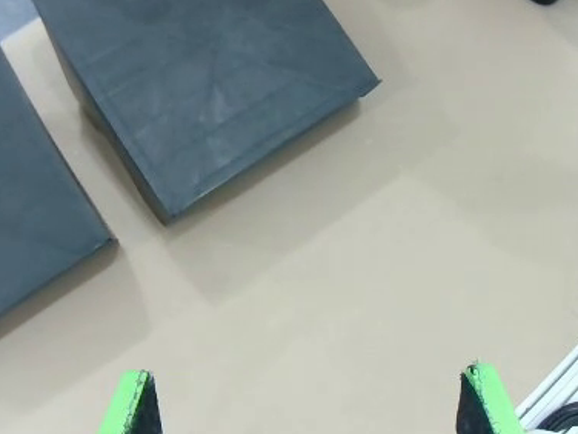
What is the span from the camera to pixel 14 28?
5.183ft

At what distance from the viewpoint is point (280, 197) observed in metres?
0.494

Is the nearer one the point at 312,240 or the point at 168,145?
the point at 168,145

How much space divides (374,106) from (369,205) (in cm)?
10.2

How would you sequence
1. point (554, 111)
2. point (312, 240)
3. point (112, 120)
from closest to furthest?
point (112, 120) < point (312, 240) < point (554, 111)

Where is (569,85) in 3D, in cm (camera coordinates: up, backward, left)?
(15.0, -56.2, -31.7)

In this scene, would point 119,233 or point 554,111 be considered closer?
point 119,233

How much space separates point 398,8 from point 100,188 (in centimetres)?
36.4

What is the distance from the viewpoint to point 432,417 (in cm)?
44.5

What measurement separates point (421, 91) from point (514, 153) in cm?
11.3

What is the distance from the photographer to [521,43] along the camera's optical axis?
0.573 metres

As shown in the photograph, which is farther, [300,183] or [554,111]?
[554,111]

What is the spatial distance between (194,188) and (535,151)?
34.6cm

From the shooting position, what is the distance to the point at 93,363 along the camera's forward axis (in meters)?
0.437

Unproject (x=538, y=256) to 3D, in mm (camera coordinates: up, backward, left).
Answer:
(-37, -497, -240)

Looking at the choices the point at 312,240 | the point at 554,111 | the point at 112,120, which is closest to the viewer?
the point at 112,120

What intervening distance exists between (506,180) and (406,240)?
0.126m

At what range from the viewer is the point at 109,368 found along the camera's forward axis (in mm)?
438

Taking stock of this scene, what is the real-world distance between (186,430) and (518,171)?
39.5 centimetres

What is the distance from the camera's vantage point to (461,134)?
0.529m

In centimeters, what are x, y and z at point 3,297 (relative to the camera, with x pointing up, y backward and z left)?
(-6.1, -38.4, 21.9)

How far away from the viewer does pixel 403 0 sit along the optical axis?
57.5cm

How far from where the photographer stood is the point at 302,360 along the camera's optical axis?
1.485 feet
